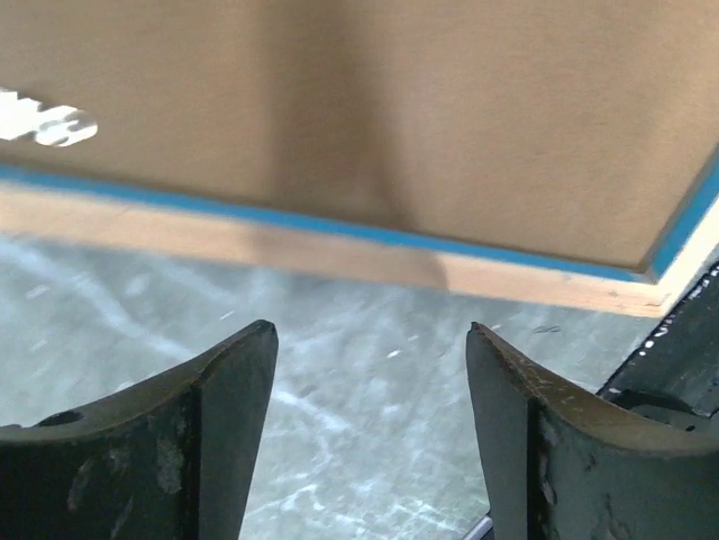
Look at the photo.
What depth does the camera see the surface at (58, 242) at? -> About 151 millimetres
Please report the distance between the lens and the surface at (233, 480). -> About 113 millimetres
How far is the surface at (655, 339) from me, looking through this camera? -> About 224 millimetres
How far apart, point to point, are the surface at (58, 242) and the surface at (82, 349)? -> About 43 millimetres
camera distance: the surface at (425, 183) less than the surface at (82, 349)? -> Yes
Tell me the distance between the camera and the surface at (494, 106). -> About 140 millimetres
